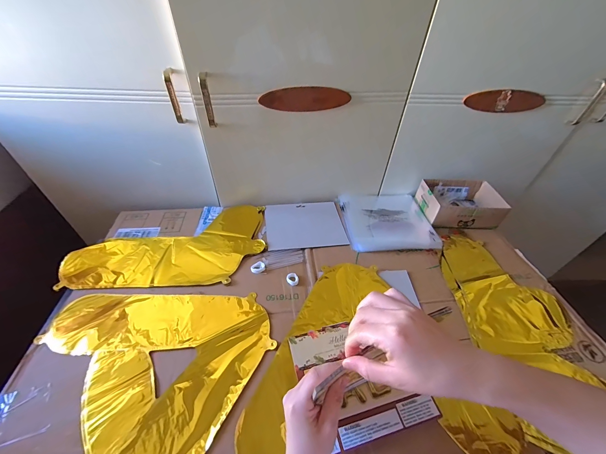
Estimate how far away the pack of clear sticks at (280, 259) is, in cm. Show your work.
Endpoints: (262, 259), (303, 252)
Physical size ≈ 9.4 cm
Apparent size = √((303 - 262)² + (259 - 252)²) = 42 px
Focal length ≈ 260 px
Distance from the camera = focal length · physical size / apparent size = 260 · 9.4 / 42 = 58.2 cm
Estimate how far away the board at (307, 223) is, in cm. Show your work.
Endpoints: (265, 229), (342, 224)
Physical size ≈ 19.9 cm
Apparent size = √((342 - 265)² + (229 - 224)²) = 77 px
Distance from the camera = focal length · physical size / apparent size = 260 · 19.9 / 77 = 67.2 cm
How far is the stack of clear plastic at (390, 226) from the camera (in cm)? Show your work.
Endpoints: (338, 198), (441, 248)
Physical size ≈ 29.9 cm
Apparent size = √((441 - 338)² + (248 - 198)²) = 114 px
Distance from the camera = focal length · physical size / apparent size = 260 · 29.9 / 114 = 68.2 cm
